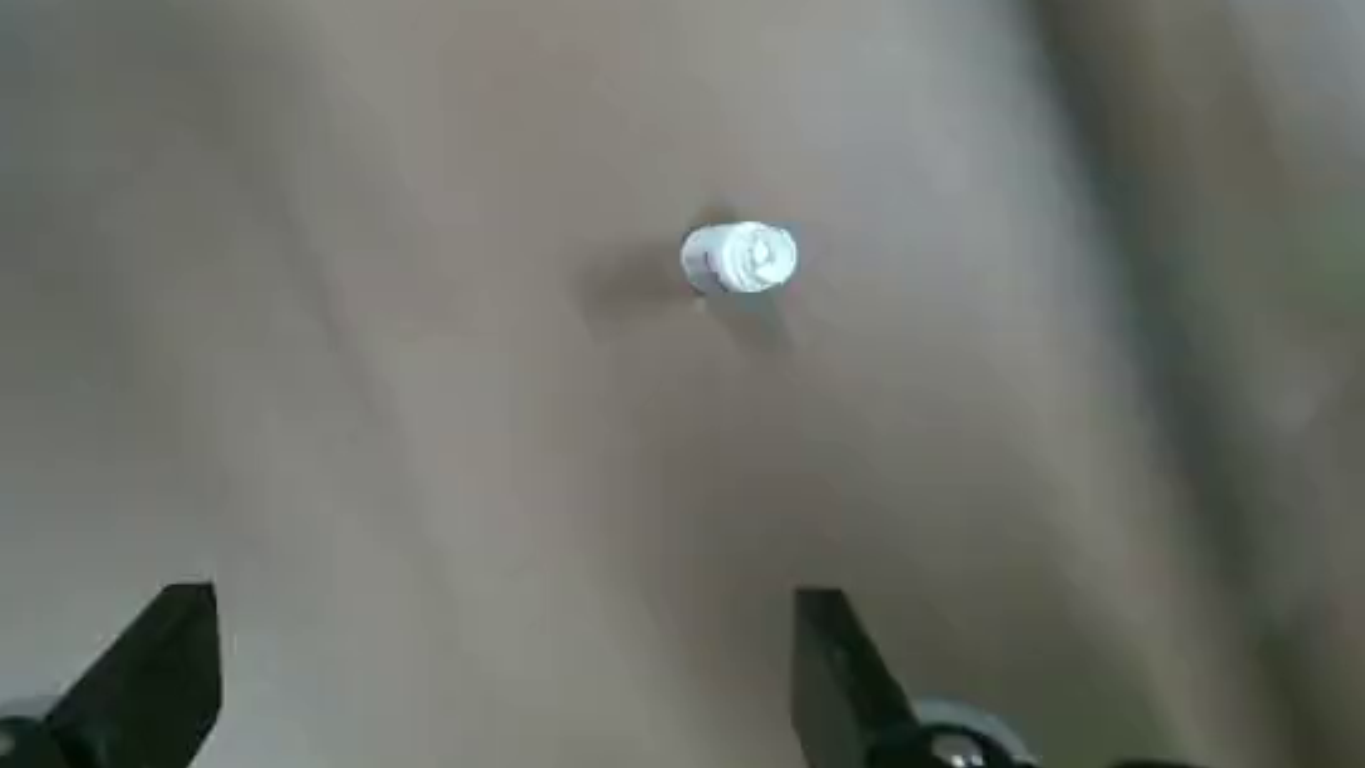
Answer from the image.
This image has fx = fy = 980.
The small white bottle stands 5 centimeters high.
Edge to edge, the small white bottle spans 3 centimeters.
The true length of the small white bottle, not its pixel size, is 6 centimeters.
